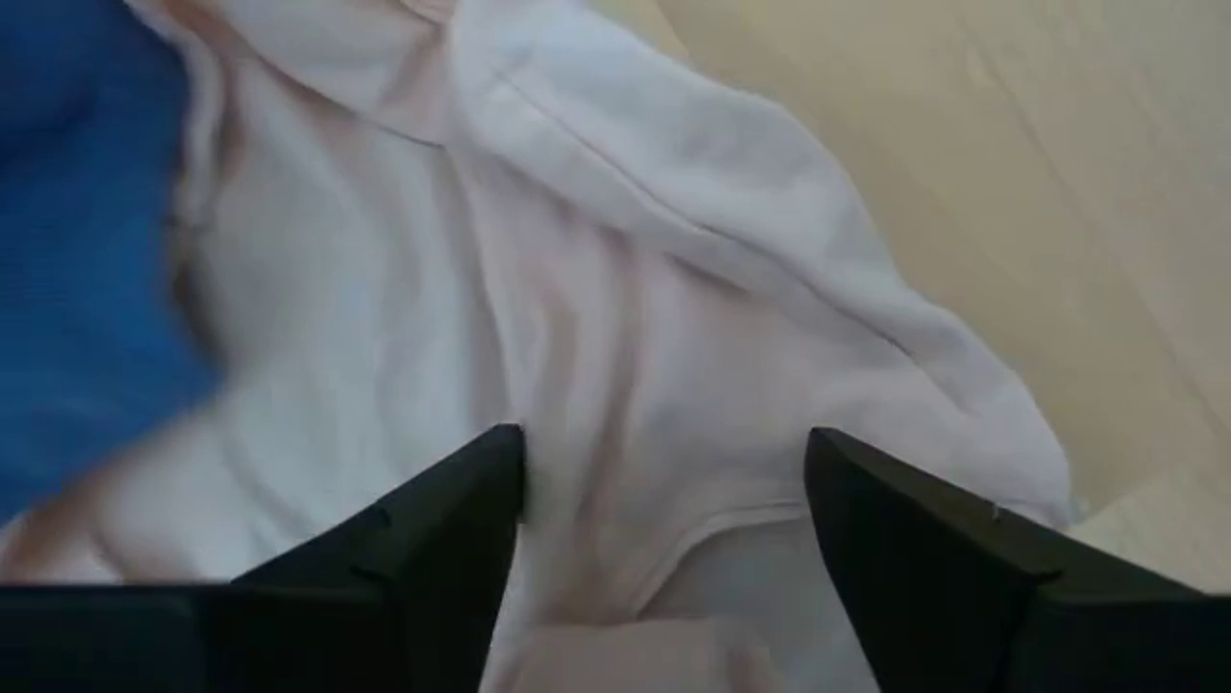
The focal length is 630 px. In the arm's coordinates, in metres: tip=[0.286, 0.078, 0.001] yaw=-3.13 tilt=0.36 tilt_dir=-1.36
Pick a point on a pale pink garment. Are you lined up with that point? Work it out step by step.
Pale pink garment: at (635, 289)
Going straight down, the gripper lands at: (672, 448)
Error right in the picture ≈ -0.007 m
Error up in the picture ≈ 0.028 m
Picture right, in the arm's axes = (cos(yaw), sin(yaw)) = (cos(-3.13), sin(-3.13)) = (-1.000, -0.012)
Picture up, in the arm's axes = (-sin(yaw), cos(yaw)) = (0.012, -1.000)
Move = error right * picture right + error up * picture up = -0.007 * (-1.000, -0.012) + 0.028 * (0.012, -1.000) = (0.007, -0.028) m
Target = tip + move = (0.286, 0.078) + (0.007, -0.028) = (0.293, 0.050) m
Length of the move = sqrt(0.007^2 + (-0.028)^2) = 0.029 m
Lined up (within 0.02 m)? 0.029 >= 0.02, so no
